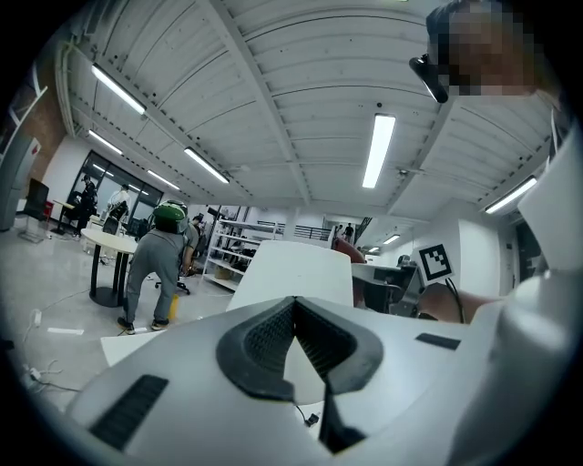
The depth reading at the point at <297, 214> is 374 cm.
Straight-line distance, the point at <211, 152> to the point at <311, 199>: 270 cm.
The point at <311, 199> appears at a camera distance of 367 cm.
